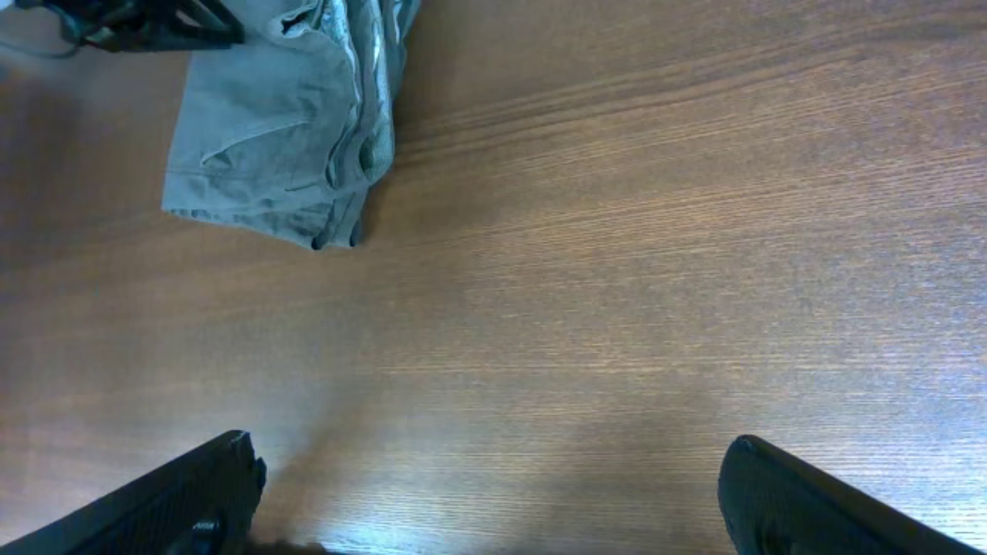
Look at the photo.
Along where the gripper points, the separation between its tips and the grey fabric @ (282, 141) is 14.7 in.
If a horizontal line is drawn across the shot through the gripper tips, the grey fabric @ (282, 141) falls above it.
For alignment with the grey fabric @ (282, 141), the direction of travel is left.
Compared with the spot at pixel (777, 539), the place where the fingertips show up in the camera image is higher.
